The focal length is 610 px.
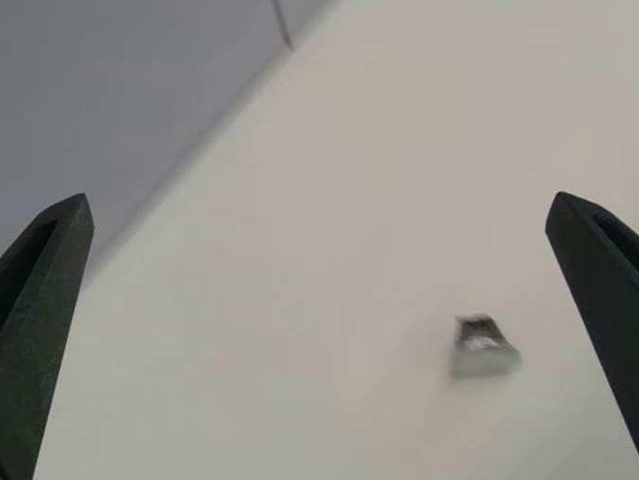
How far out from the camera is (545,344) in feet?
1.131

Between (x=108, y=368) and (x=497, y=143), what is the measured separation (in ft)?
0.969

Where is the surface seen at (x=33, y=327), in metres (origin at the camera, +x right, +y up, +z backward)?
(-0.042, -0.013, -0.087)

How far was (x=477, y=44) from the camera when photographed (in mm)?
445

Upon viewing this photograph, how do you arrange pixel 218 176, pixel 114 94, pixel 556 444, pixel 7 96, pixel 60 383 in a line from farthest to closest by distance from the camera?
pixel 218 176
pixel 60 383
pixel 114 94
pixel 556 444
pixel 7 96

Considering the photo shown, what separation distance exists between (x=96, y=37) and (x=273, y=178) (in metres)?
0.153

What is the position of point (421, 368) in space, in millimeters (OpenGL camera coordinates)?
(58, -74, -351)

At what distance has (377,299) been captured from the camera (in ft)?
1.228

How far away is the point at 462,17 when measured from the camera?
1.509ft

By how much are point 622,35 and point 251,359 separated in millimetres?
332

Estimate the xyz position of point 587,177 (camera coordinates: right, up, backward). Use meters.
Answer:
(0.165, 0.039, -0.384)

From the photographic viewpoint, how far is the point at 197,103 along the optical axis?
16.66 inches

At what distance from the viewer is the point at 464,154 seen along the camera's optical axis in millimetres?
408

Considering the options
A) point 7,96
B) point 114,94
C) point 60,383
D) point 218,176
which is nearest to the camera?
point 7,96

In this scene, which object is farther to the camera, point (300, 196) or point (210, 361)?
point (300, 196)

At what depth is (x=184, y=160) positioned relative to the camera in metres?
0.442

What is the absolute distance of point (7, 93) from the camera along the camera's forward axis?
0.299 metres

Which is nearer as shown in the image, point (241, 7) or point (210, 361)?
point (210, 361)

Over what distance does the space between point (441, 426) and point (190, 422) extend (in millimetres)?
147

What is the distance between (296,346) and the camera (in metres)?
0.370

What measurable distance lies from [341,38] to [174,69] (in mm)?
148

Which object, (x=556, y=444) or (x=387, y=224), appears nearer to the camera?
(x=556, y=444)

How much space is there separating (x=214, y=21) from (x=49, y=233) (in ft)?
1.060
